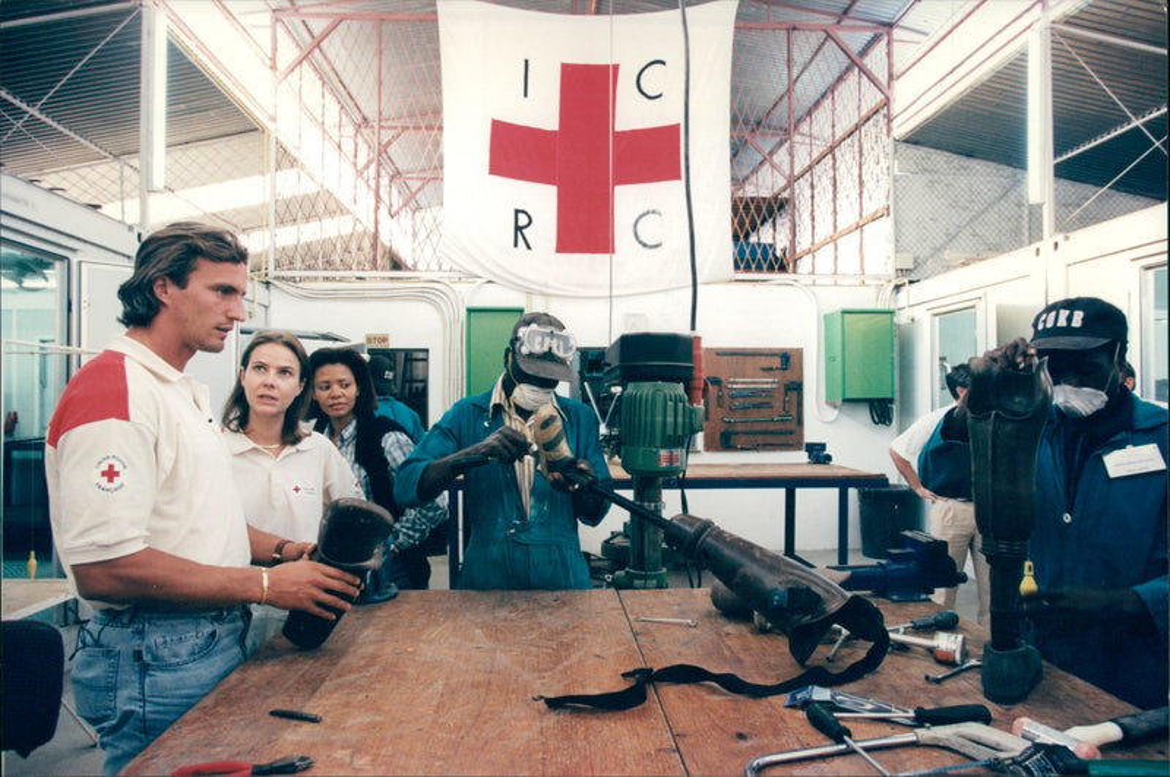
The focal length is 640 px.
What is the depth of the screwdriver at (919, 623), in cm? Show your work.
Edge pixels: (888, 627), (958, 624)
Actual size parallel to the image plane ~ 14.6 cm
Size in the image = sqrt((958 - 888)**2 + (627 - 624)**2) = 70 px
Depth = focal length * actual size / size in the image = 640 * 14.6 / 70 = 133.5 cm
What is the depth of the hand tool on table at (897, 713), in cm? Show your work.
Edge pixels: (786, 698), (991, 720)
Actual size parallel to the image plane ~ 31.7 cm
Size in the image = sqrt((991 - 786)**2 + (720 - 698)**2) = 206 px
Depth = focal length * actual size / size in the image = 640 * 31.7 / 206 = 98.5 cm
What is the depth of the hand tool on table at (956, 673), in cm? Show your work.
Edge pixels: (926, 681), (981, 662)
Actual size parallel to the image plane ~ 10.4 cm
Size in the image = sqrt((981 - 926)**2 + (681 - 662)**2) = 58 px
Depth = focal length * actual size / size in the image = 640 * 10.4 / 58 = 114.8 cm
